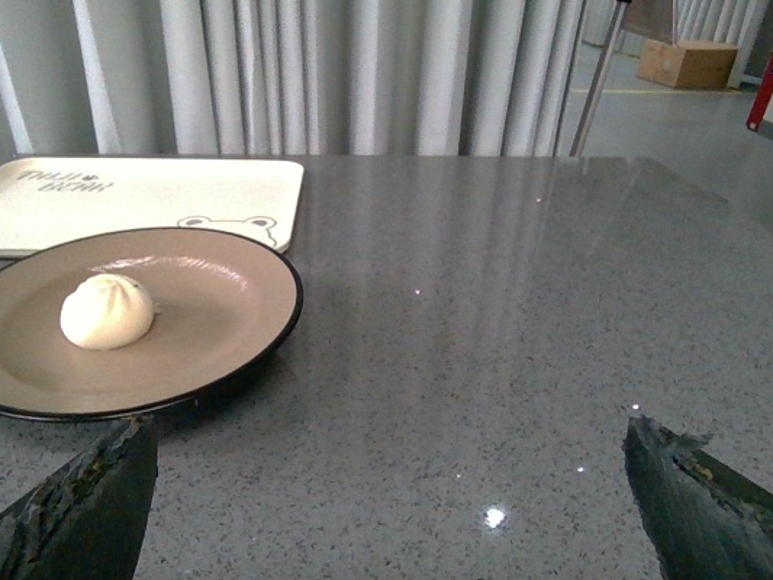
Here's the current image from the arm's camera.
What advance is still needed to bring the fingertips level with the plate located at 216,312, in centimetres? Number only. 27
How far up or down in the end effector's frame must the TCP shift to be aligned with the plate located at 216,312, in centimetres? down 14
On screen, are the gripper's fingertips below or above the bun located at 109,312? Below.
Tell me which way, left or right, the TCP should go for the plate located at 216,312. left
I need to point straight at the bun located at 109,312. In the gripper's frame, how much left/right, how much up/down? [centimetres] left 15, then down 12
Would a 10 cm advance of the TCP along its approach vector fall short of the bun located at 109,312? Yes.
